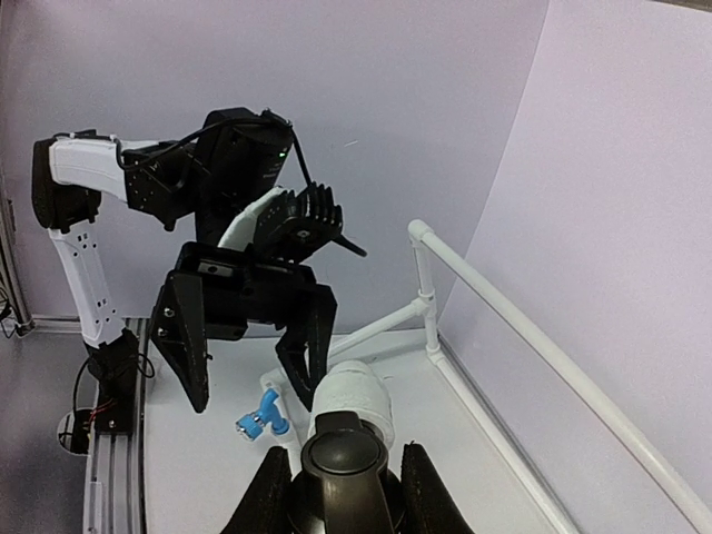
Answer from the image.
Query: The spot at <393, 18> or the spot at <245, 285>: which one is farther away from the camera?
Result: The more distant is the spot at <393, 18>.
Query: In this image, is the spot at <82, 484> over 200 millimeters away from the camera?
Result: yes
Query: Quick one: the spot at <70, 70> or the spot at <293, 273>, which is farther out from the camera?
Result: The spot at <70, 70> is further away.
